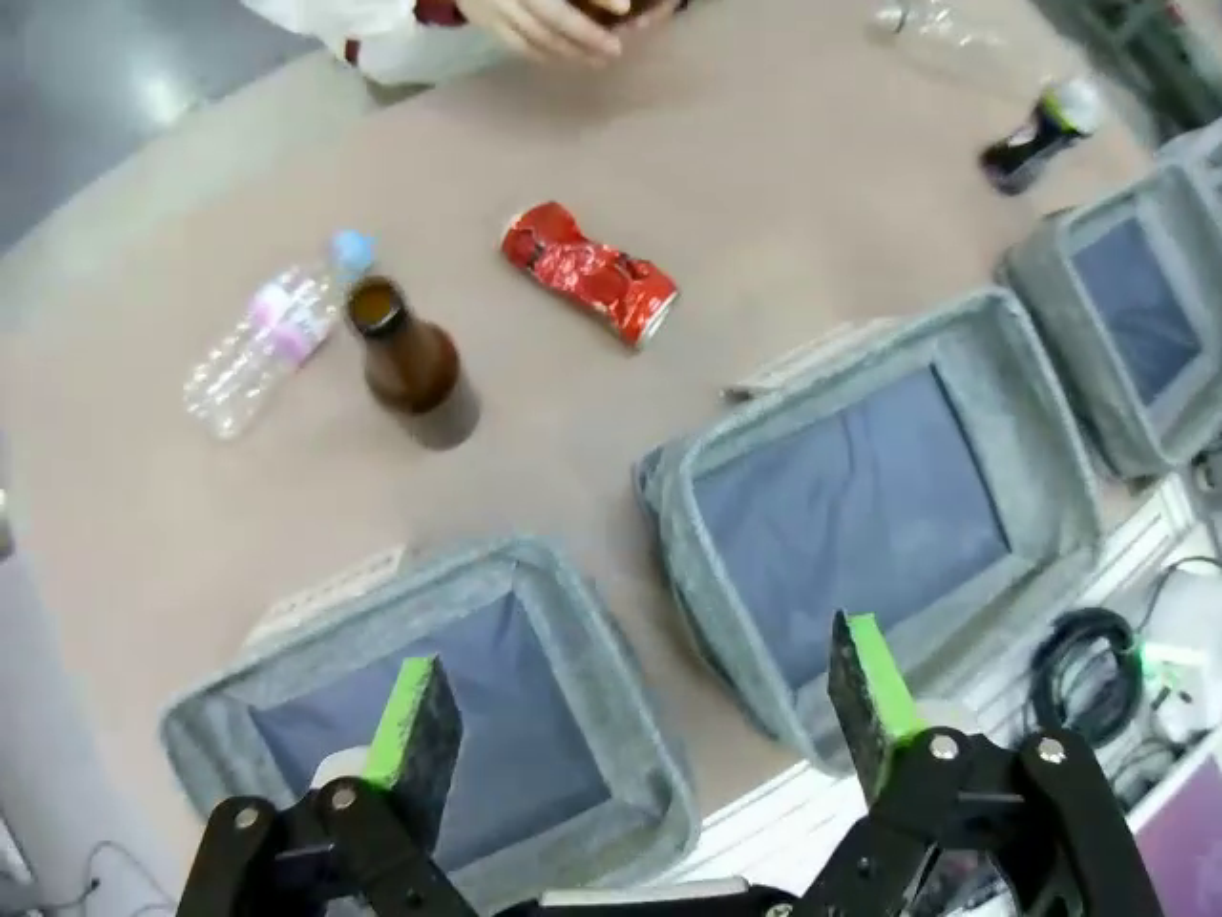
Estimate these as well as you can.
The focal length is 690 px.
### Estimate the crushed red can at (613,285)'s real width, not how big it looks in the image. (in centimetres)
4.4 centimetres

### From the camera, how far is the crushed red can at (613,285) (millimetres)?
448 millimetres

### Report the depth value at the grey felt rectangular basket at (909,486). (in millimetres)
480 millimetres

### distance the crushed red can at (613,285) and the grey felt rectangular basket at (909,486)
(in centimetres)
25.9 centimetres

